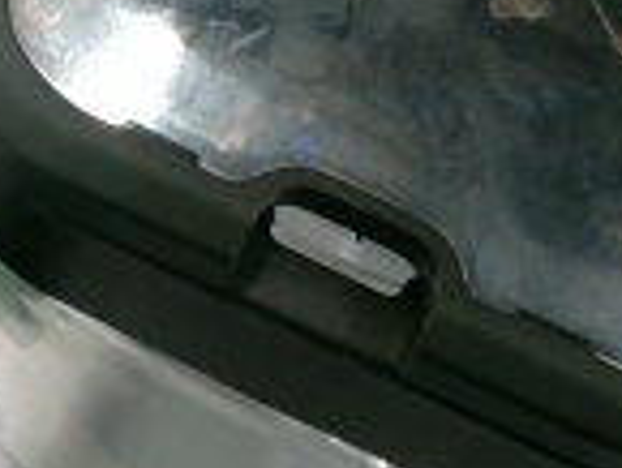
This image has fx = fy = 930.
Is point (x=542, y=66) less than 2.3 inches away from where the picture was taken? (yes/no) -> No.
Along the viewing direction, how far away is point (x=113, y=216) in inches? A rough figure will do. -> 3
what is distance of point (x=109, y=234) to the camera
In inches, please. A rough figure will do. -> 3
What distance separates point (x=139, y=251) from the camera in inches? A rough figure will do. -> 3
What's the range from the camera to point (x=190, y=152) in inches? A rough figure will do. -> 3
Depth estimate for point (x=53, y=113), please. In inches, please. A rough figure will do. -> 3
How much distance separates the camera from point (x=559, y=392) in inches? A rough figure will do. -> 3
